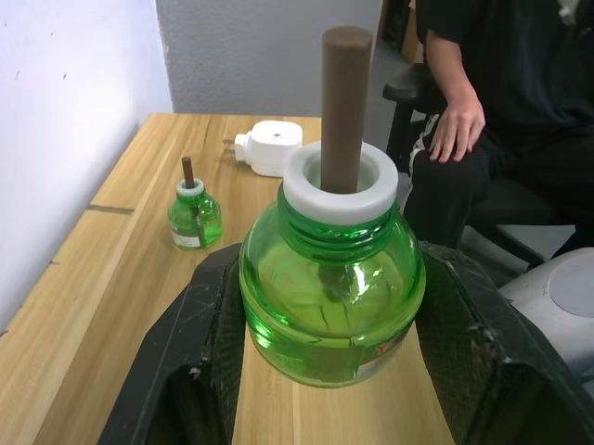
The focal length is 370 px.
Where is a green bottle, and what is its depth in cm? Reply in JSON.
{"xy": [332, 269], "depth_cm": 6.9}
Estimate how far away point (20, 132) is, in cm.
27.6
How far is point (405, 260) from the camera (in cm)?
7.4
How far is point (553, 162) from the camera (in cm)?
83.9
